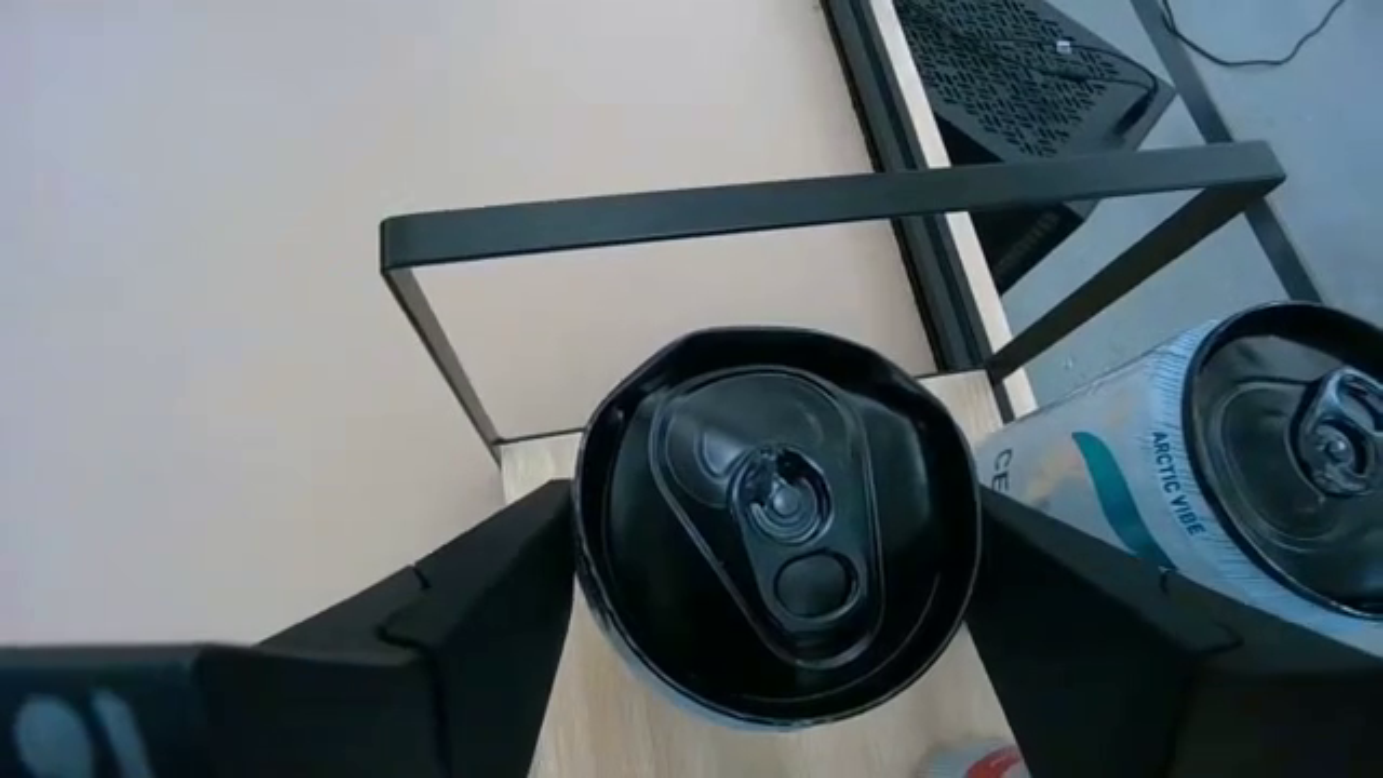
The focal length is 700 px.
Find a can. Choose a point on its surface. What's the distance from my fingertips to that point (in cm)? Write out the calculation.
Where the fingertips would meet: at (763, 511), depth ≈ 10.9 cm
Can: at (774, 487), depth ≈ 9.3 cm
Ahead = object depth − fingertip depth = 9.3 − 10.9 = -1.6 cm
Right of the fingertips ≈ 0.0 cm
Down from the fingertips ≈ -0.6 cm
Total distance = √(ahead² + right² + down²) = √((-1.6)² + 0.0² + (-0.6)²) = 1.7 cm
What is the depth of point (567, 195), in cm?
35.4
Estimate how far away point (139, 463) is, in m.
0.280
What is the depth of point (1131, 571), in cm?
7.4
